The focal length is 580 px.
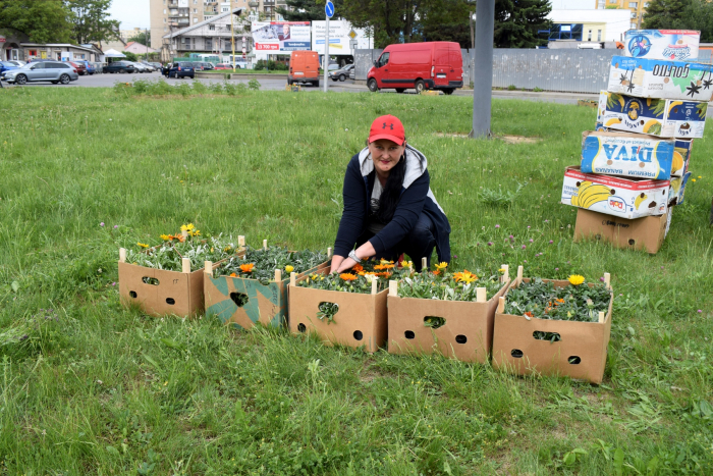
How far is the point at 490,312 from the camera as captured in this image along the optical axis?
2.97 metres

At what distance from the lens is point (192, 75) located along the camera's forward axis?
148 ft

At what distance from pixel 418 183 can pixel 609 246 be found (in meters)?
2.14

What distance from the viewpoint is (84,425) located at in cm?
239

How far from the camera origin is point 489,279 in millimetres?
3262

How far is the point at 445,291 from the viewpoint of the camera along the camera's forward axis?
3.04 m

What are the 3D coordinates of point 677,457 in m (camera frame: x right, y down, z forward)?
(1.20, 0.81, 2.16)

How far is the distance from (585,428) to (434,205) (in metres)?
1.97

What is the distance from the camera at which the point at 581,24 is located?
212ft

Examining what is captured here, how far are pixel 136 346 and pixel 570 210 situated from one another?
175 inches

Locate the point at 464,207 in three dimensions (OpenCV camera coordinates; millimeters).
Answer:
(1092, -308, 5848)

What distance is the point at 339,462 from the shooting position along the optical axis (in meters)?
2.24

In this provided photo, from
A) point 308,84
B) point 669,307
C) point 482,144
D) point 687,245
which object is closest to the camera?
point 669,307

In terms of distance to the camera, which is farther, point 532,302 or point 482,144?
point 482,144

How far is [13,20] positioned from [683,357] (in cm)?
6745

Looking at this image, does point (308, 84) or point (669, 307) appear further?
point (308, 84)

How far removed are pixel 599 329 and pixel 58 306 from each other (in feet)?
10.5

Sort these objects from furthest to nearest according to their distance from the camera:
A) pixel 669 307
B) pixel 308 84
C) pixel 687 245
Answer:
1. pixel 308 84
2. pixel 687 245
3. pixel 669 307

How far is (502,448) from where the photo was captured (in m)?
2.35

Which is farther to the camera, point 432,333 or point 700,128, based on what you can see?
point 700,128

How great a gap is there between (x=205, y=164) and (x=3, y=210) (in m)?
2.58

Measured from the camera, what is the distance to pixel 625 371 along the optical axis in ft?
9.46

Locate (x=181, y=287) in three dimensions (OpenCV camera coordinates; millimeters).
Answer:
(-1036, 296, 3445)
